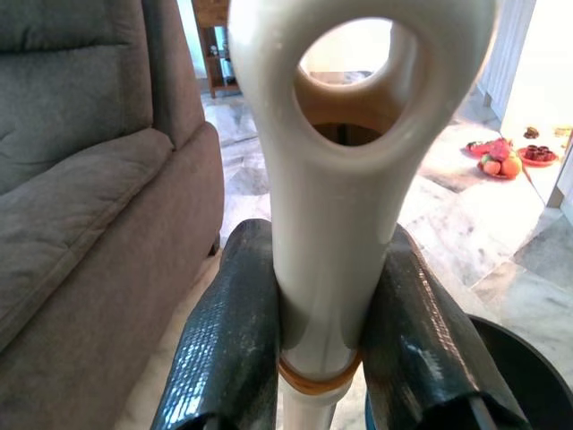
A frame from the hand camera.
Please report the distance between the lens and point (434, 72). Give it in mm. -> Around 78 mm
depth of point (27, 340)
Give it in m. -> Around 0.473 m
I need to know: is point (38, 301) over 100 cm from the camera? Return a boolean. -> False
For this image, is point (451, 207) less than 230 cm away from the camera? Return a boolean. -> True
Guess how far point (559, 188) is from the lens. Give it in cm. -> Around 125.1 cm
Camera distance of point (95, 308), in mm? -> Around 595 mm
